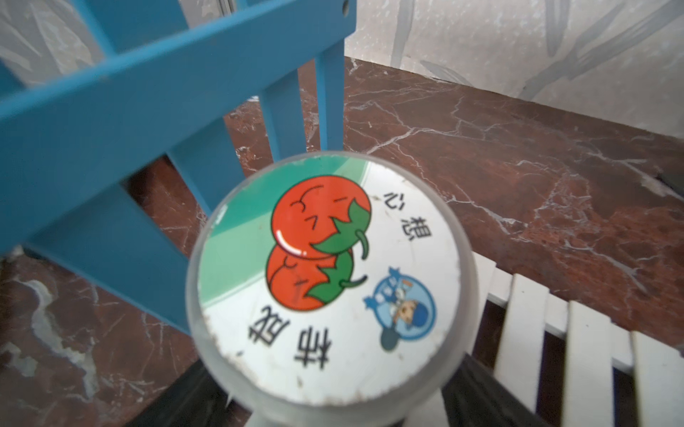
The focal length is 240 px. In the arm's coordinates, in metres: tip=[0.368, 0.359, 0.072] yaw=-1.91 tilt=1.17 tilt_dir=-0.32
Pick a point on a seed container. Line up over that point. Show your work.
Seed container: pixel (325, 280)
Spot straight below the gripper: (335, 352)
Offset right in the picture ≈ -0.001 m
Offset up in the picture ≈ 0.007 m
Picture right, in the arm's axes = (cos(yaw), sin(yaw)) = (cos(-1.91), sin(-1.91)) = (-0.333, -0.943)
Picture up, in the arm's axes = (-sin(yaw), cos(yaw)) = (0.943, -0.333)
Move = offset right × picture right + offset up × picture up = -0.001 × (-0.333, -0.943) + 0.007 × (0.943, -0.333) = (0.007, -0.001) m
Goal = tip + move = (0.368, 0.359) + (0.007, -0.001) = (0.375, 0.358) m
Length of the move = √(0.007² + (-0.001)²) = 0.007 m
Lined up before the move (within 0.02 m)? 0.007 < 0.02, so yes
